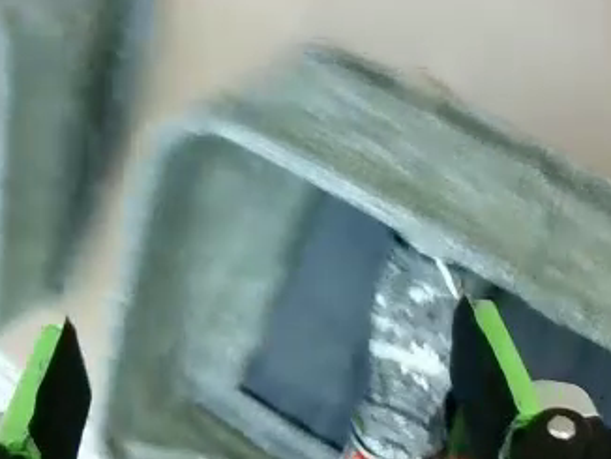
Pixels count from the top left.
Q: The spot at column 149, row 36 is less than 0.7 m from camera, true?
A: yes
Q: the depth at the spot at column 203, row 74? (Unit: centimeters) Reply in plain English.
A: The spot at column 203, row 74 lies at roughly 33.2 cm from the camera.
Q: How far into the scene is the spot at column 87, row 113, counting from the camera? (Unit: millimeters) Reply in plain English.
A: The spot at column 87, row 113 is at a depth of 320 mm.
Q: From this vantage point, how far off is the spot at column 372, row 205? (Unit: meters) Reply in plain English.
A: Seen from the camera, the spot at column 372, row 205 lies at a depth of 0.200 m.
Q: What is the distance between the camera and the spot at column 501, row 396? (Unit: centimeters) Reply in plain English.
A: In this image, the depth of the spot at column 501, row 396 is roughly 11.6 cm.
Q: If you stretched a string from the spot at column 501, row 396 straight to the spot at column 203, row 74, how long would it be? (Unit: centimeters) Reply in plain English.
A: The actual distance between the spot at column 501, row 396 and the spot at column 203, row 74 is close to 25.5 cm.
